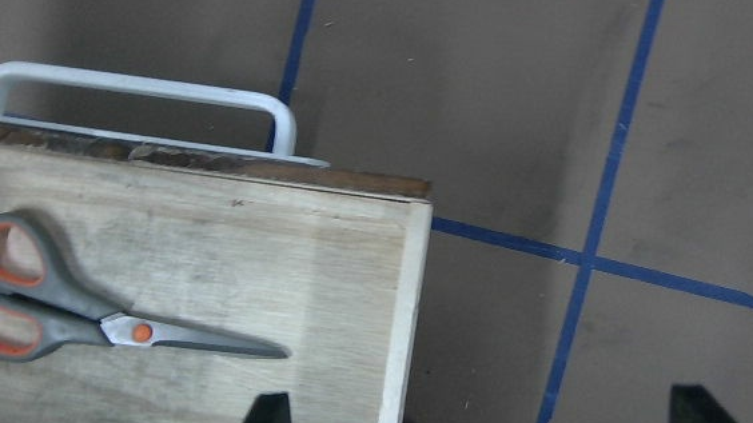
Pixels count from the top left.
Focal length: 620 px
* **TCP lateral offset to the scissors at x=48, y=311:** left: 9 inches
